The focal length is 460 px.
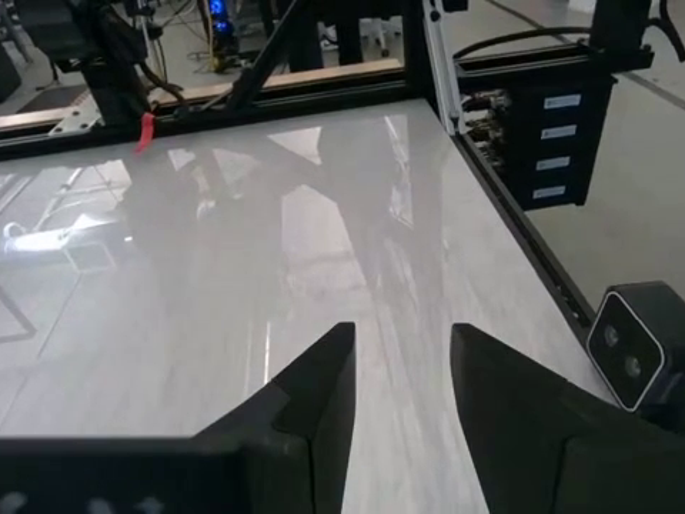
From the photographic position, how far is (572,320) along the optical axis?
0.26 metres

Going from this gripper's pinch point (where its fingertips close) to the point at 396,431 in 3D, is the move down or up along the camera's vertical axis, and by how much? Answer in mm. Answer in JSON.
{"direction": "down", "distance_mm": 64}

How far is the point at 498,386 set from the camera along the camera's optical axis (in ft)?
0.25

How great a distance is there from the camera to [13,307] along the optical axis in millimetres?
342

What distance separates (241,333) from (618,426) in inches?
9.94

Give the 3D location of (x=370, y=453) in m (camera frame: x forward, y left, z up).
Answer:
(0.213, -0.013, -0.091)

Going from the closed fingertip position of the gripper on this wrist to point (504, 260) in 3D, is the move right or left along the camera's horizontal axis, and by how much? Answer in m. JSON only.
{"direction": "right", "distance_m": 0.096}

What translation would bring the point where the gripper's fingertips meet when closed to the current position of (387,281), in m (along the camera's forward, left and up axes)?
(0.202, -0.016, 0.003)

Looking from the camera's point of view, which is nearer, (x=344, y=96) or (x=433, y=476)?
(x=433, y=476)

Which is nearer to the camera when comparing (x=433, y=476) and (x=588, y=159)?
(x=433, y=476)

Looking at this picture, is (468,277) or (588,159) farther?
(588,159)

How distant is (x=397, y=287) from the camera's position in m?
0.31

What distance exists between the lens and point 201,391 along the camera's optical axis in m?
0.26

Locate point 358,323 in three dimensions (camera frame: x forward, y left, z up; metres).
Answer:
(0.284, -0.011, -0.041)

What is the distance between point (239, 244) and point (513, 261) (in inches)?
8.14

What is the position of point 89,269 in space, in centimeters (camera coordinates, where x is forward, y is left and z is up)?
(36.8, 19.8, -1.0)

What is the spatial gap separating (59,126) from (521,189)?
598 millimetres

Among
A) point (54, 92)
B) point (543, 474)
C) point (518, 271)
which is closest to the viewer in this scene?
point (543, 474)

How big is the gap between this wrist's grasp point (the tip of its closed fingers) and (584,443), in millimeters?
56

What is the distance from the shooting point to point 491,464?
0.08 metres

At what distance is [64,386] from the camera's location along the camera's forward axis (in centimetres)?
27.2

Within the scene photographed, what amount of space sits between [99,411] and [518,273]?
0.859ft

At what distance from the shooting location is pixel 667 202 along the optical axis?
1.68m

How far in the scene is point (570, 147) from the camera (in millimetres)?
603

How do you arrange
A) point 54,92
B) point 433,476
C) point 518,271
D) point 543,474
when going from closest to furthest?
1. point 543,474
2. point 433,476
3. point 518,271
4. point 54,92

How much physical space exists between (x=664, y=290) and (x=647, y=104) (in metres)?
2.73

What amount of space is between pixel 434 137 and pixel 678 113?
2450 millimetres
